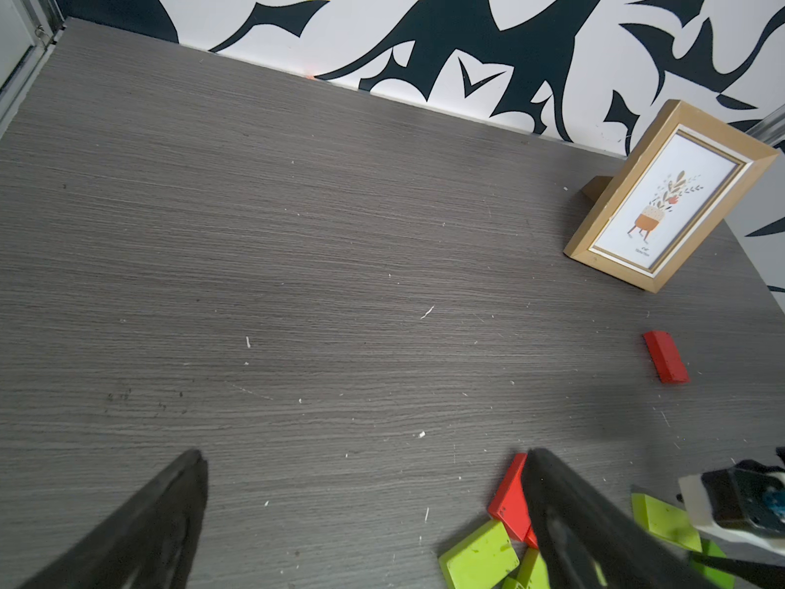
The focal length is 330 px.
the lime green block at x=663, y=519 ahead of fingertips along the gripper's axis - 12cm
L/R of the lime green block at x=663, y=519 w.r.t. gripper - right
